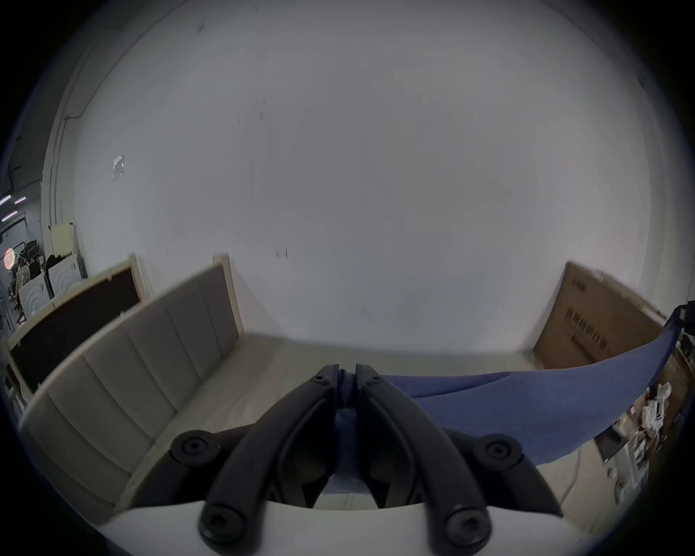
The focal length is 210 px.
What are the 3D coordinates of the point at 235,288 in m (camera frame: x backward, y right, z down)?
(-0.812, -0.491, 0.042)

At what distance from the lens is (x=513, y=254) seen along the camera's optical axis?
615 millimetres

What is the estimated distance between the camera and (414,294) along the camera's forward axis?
2.379ft

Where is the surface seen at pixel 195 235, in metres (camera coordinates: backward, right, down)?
(-0.745, -0.682, -0.193)

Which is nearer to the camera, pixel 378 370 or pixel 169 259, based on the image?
pixel 378 370

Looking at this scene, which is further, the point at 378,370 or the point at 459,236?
the point at 378,370

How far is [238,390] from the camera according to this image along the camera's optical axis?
574 mm

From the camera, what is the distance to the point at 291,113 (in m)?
0.538

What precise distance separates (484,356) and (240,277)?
1135 millimetres

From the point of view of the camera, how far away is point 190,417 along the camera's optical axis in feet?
1.393

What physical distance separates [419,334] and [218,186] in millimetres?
1005

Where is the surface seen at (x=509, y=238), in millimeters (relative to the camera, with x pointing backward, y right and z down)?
(-596, 597, -150)

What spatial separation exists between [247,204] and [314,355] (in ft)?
2.103

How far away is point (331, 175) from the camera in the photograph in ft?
2.005

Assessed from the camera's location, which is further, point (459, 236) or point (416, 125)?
point (459, 236)

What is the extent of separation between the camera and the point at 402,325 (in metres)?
0.777

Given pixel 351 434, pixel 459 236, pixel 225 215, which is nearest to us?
pixel 351 434

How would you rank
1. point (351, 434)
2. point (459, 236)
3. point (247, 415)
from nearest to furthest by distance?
point (351, 434) → point (247, 415) → point (459, 236)

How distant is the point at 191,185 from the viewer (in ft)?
2.171

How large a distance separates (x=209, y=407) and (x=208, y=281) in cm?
44.2

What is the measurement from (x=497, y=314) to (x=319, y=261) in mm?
757

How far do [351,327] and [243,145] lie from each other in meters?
0.821

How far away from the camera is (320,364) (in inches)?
29.21
